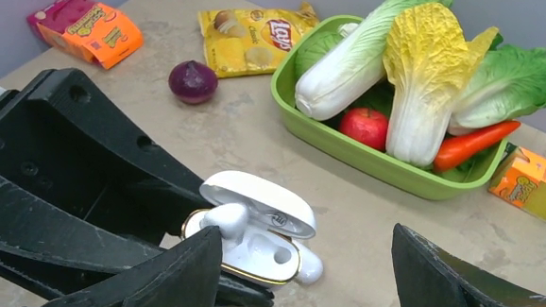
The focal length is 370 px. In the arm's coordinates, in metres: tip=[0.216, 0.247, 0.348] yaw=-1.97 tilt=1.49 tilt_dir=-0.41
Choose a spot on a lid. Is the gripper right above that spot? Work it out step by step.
Lid: at (278, 209)
Spot straight below the gripper: (302, 256)
Error right in the image ≈ -0.012 m
Error up in the image ≈ 0.010 m
Image right, in the arm's axes = (cos(yaw), sin(yaw)) = (cos(-1.97), sin(-1.97)) = (-0.389, -0.921)
Image up, in the arm's axes = (-sin(yaw), cos(yaw)) = (0.921, -0.389)
Move = error right × image right + error up × image up = -0.012 × (-0.389, -0.921) + 0.010 × (0.921, -0.389) = (0.014, 0.007) m
New position = tip + move = (0.216, 0.247) + (0.014, 0.007) = (0.230, 0.254) m
Distance to move = √(0.014² + 0.007²) = 0.016 m
Lined up (within 0.02 m)? 0.016 < 0.02, so yes
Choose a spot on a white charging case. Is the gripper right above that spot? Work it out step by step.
White charging case: at (265, 259)
Spot straight below the gripper: (302, 256)
Error right in the image ≈ -0.016 m
Error up in the image ≈ -0.003 m
Image right, in the arm's axes = (cos(yaw), sin(yaw)) = (cos(-1.97), sin(-1.97)) = (-0.389, -0.921)
Image up, in the arm's axes = (-sin(yaw), cos(yaw)) = (0.921, -0.389)
Move = error right × image right + error up × image up = -0.016 × (-0.389, -0.921) + (-0.003) × (0.921, -0.389) = (0.003, 0.016) m
New position = tip + move = (0.216, 0.247) + (0.003, 0.016) = (0.219, 0.263) m
Distance to move = √(0.003² + 0.016²) = 0.016 m
Lined up (within 0.02 m)? 0.016 < 0.02, so yes
